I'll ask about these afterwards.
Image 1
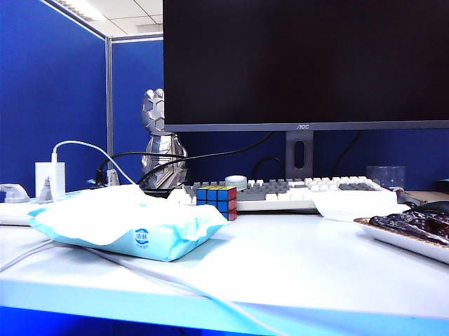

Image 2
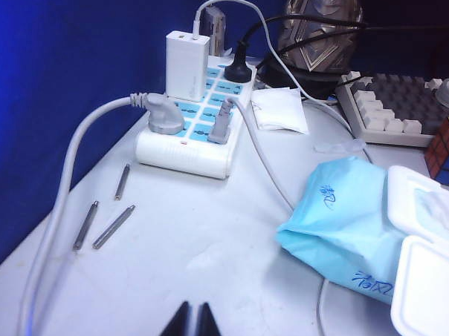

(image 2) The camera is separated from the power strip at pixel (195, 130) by 0.352 m.
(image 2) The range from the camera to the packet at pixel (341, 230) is 0.231 m.
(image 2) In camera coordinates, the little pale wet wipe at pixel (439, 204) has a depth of 0.258 m.
